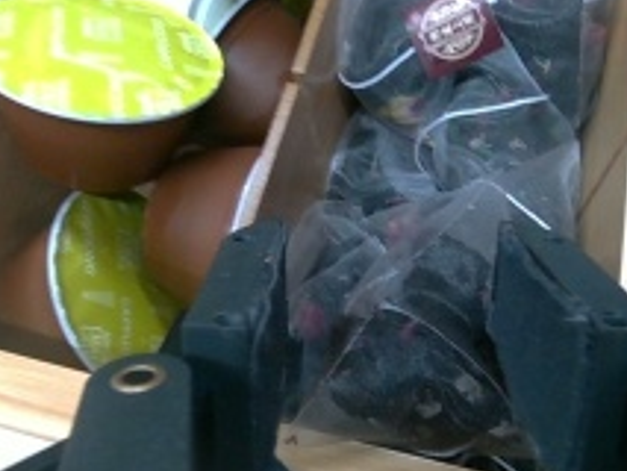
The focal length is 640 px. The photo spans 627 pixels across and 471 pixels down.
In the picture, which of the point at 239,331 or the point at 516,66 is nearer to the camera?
the point at 239,331

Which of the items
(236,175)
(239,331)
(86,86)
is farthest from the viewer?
(236,175)

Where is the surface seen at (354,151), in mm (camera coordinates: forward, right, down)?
(177, 12, -23)

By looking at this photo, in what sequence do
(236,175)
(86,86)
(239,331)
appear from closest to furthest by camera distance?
1. (239,331)
2. (86,86)
3. (236,175)

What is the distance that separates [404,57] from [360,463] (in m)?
0.10

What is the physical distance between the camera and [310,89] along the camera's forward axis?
0.14 meters

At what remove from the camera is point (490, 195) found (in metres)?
0.14

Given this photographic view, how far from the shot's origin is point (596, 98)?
0.15 m

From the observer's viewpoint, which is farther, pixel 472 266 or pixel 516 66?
pixel 516 66

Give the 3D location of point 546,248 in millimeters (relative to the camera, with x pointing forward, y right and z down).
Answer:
(86, 32, 2)

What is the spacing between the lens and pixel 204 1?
0.18 m

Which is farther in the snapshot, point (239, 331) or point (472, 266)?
point (472, 266)

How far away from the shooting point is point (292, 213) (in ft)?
0.49

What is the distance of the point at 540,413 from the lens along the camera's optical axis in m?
0.08

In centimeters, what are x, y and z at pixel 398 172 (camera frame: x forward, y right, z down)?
(17.3, 2.3, -1.7)

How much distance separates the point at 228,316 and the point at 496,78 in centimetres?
11.4

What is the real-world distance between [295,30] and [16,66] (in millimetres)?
70

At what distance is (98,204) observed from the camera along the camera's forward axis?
0.510 feet

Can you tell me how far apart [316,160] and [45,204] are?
0.07m

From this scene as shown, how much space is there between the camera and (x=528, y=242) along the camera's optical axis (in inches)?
3.43

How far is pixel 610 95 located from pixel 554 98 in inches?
0.67

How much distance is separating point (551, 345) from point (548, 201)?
3.23 inches

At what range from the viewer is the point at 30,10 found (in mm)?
142
